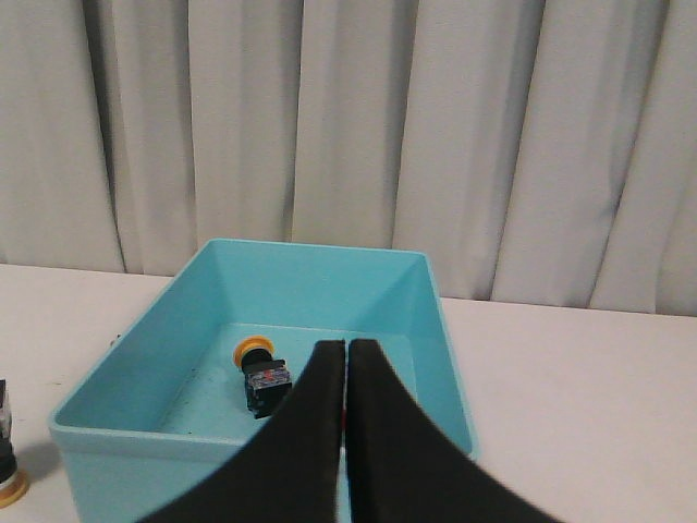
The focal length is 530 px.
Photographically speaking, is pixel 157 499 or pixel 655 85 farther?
pixel 655 85

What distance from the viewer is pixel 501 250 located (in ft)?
2.146

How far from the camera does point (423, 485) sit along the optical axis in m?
0.064

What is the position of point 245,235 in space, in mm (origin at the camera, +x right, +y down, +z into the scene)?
(-133, -17, 662)

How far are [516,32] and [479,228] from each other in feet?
0.723

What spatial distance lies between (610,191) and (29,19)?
26.78 inches

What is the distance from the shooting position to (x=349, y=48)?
0.569 meters

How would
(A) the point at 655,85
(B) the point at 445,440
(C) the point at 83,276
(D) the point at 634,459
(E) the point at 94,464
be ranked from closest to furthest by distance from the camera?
(B) the point at 445,440 → (E) the point at 94,464 → (D) the point at 634,459 → (A) the point at 655,85 → (C) the point at 83,276

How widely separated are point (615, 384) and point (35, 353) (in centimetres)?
58.0

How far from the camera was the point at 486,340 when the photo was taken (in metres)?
0.600

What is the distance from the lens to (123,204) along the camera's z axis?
69.5cm

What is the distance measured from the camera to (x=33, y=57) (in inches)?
24.15

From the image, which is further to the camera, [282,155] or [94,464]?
[282,155]

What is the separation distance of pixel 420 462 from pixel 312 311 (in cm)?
52.0

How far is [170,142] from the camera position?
63.6 centimetres

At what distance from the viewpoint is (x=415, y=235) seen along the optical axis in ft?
2.106

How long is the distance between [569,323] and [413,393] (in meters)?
0.263

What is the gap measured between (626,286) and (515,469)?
341 millimetres

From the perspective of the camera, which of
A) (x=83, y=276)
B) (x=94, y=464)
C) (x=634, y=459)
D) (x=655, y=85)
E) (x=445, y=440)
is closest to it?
(x=445, y=440)

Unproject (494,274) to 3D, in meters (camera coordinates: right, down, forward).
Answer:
(0.179, 0.030, 0.673)

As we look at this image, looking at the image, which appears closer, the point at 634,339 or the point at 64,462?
the point at 64,462

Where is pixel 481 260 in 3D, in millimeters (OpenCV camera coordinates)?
(162, 14, 670)

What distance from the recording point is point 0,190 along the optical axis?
2.249 ft
